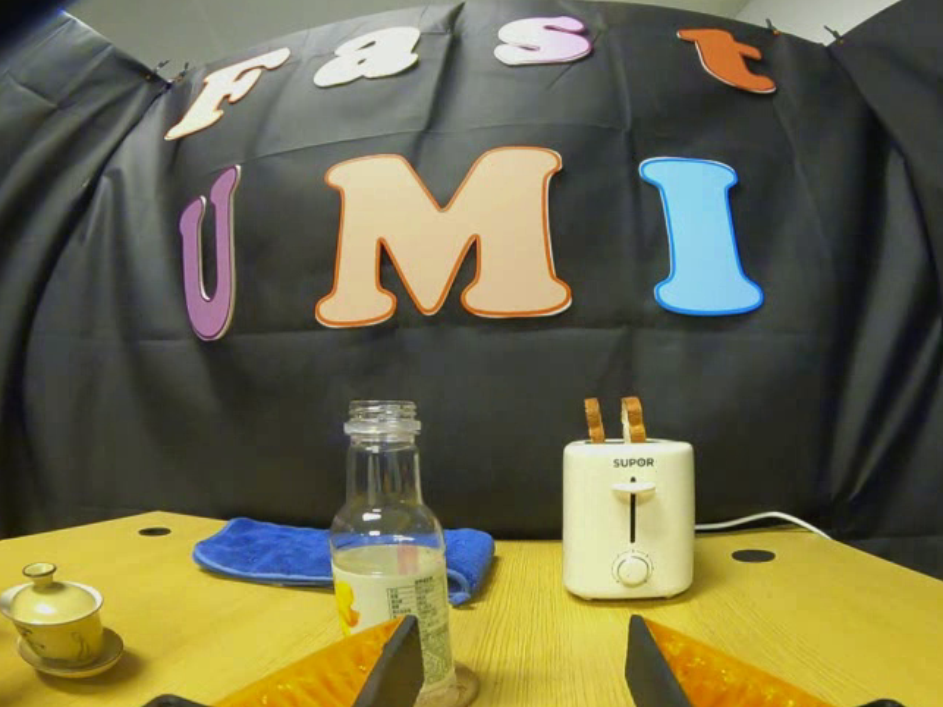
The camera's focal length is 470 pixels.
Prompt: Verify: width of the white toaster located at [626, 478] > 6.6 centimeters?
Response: yes

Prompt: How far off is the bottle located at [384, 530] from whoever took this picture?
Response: 19.5 centimeters

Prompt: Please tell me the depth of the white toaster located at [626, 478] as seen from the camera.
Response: 37.5 centimeters

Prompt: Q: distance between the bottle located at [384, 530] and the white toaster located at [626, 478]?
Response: 22.8 centimeters

